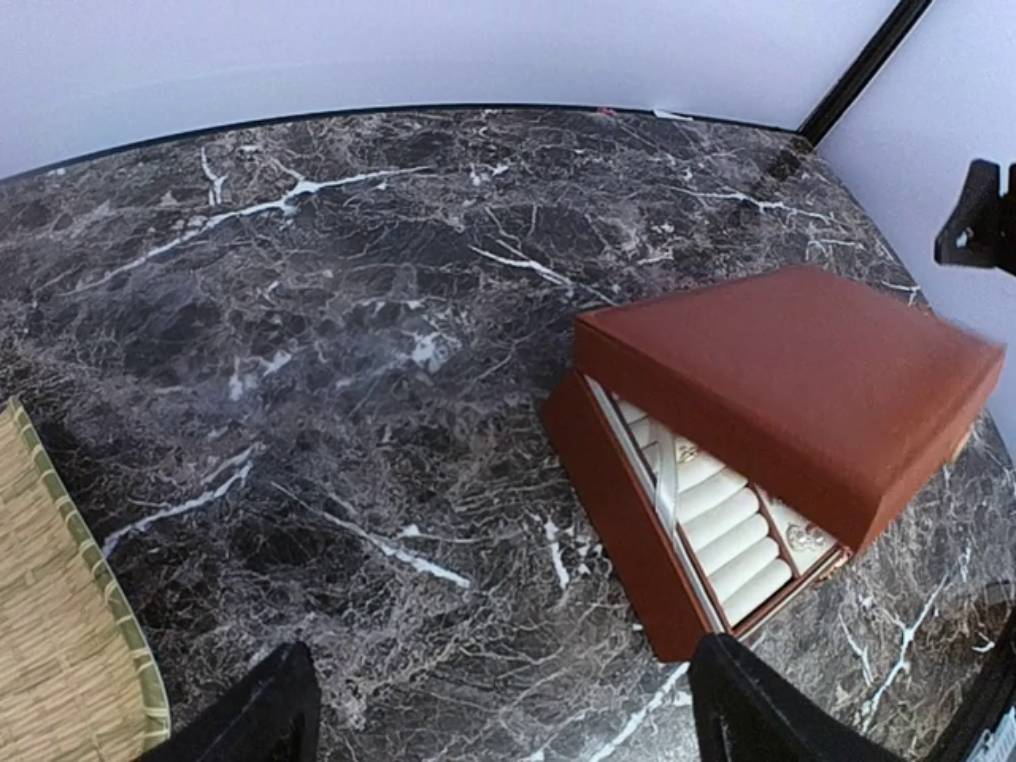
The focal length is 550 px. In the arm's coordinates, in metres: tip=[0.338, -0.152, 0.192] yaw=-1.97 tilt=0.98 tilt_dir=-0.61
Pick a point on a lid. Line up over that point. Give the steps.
Lid: at (834, 392)
Going straight down, the gripper lands at: (398, 669)
Offset right in the picture ≈ 0.150 m
Offset up in the picture ≈ 0.094 m
Picture right, in the arm's axes = (cos(yaw), sin(yaw)) = (cos(-1.97), sin(-1.97)) = (-0.389, -0.921)
Picture up, in the arm's axes = (-sin(yaw), cos(yaw)) = (0.921, -0.389)
Move = offset right × picture right + offset up × picture up = 0.150 × (-0.389, -0.921) + 0.094 × (0.921, -0.389) = (0.028, -0.175) m
Goal = tip + move = (0.338, -0.152) + (0.028, -0.175) = (0.366, -0.327) m
Length of the move = √(0.028² + (-0.175)²) = 0.177 m
Already lined up (within 0.02 m)? 0.177 ≥ 0.02, so no
